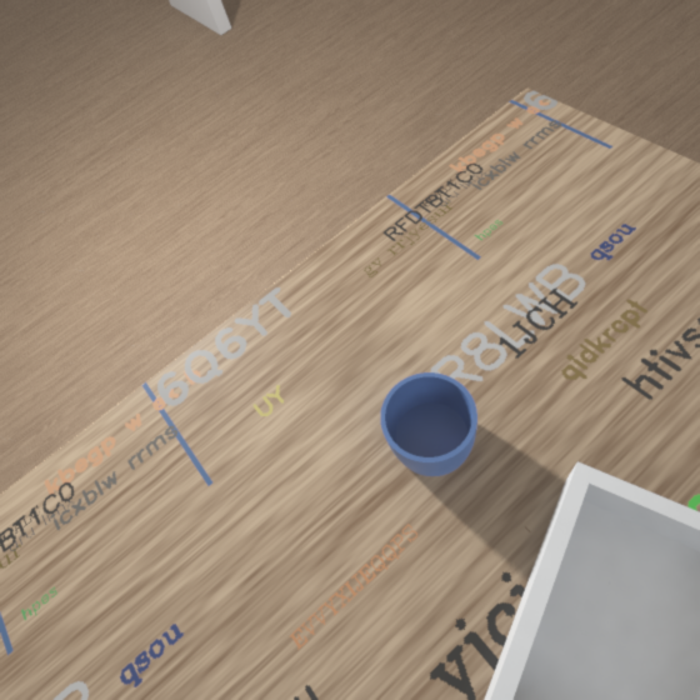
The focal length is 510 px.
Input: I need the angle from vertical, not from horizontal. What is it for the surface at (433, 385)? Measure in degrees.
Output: 2 deg.
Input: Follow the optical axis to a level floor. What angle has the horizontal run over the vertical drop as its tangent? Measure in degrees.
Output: 32 deg.
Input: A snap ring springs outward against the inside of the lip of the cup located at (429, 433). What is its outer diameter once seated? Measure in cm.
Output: 4.7 cm.
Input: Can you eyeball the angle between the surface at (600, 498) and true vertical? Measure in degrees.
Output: 0 deg.
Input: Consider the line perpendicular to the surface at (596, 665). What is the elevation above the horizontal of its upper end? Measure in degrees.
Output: 90 deg.
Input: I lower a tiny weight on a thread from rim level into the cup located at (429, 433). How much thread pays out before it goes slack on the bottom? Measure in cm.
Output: 3.2 cm.
